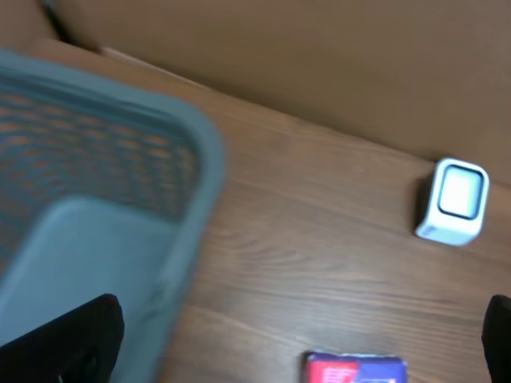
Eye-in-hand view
I need the approach-axis distance from the fingertips to the teal plastic lattice basket at (91, 155).
About 308 millimetres
what sideways move puts the gripper in line with the teal plastic lattice basket at (91, 155)?
Left by 241 millimetres
